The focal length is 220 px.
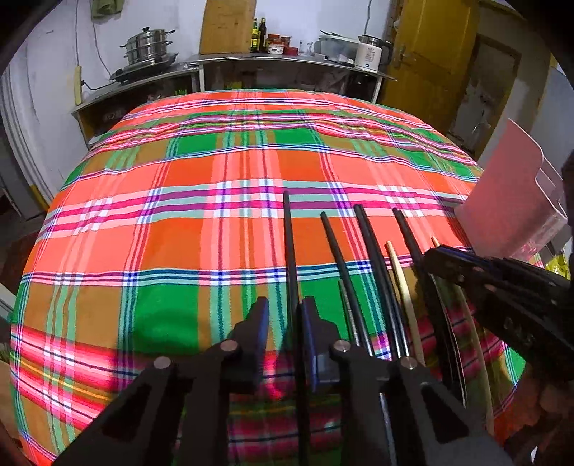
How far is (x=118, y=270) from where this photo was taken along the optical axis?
122mm

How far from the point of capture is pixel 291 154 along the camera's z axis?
209 mm

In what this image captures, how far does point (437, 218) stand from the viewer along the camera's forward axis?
0.190m

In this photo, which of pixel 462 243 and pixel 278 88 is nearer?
pixel 462 243

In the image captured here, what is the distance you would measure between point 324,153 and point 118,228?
0.210 metres

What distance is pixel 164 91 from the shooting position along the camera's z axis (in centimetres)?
79.5

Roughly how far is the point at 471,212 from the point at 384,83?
1403mm

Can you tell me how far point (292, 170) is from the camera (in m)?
0.196

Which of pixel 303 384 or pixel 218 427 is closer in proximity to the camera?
pixel 218 427

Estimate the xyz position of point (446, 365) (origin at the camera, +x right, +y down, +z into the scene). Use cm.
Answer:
(11.2, 8.2, 10.3)

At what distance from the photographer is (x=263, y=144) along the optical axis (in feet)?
0.705

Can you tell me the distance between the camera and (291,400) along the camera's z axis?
0.097m

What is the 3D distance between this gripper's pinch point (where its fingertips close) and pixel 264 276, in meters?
0.021

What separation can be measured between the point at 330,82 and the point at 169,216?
156.8cm

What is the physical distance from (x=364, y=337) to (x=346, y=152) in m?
0.197

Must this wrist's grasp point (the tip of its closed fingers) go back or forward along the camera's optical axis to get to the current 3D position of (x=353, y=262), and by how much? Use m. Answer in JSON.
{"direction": "forward", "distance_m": 0.019}

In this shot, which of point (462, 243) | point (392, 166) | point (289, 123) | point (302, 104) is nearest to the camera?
point (462, 243)

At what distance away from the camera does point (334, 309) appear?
0.129m

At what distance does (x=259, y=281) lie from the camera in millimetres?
135

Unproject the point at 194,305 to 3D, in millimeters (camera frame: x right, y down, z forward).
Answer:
(-53, 35, 120)

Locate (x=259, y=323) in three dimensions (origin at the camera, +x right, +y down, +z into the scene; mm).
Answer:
(-10, 34, 93)

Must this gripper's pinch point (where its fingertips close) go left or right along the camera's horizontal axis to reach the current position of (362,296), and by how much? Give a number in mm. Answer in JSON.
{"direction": "right", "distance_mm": 52}

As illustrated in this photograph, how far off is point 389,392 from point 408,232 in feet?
0.481

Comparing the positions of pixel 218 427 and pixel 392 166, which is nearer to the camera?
pixel 218 427

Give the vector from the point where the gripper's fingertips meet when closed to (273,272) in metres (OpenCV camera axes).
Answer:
(-0.006, -0.018, 0.009)

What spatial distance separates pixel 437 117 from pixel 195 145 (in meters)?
2.015

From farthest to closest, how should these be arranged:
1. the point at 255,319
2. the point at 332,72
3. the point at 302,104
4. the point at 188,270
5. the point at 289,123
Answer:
the point at 332,72 → the point at 302,104 → the point at 289,123 → the point at 188,270 → the point at 255,319
